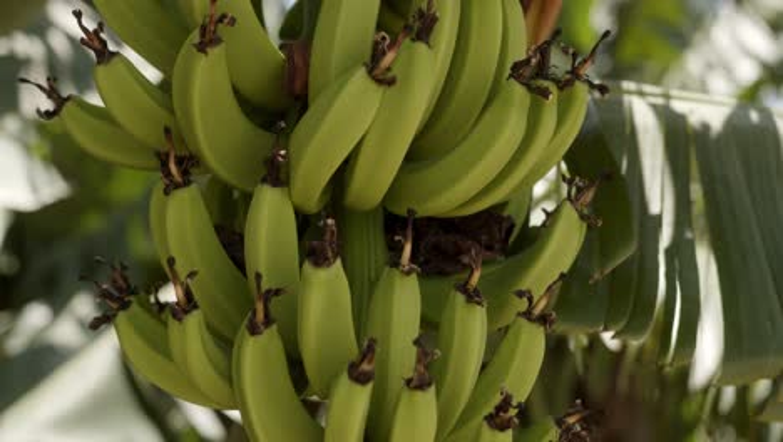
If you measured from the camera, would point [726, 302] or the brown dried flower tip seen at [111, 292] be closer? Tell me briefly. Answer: the brown dried flower tip seen at [111, 292]
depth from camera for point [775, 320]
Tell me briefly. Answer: Roughly 4.8 feet.
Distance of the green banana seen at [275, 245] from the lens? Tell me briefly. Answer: 4.0 feet, roughly.
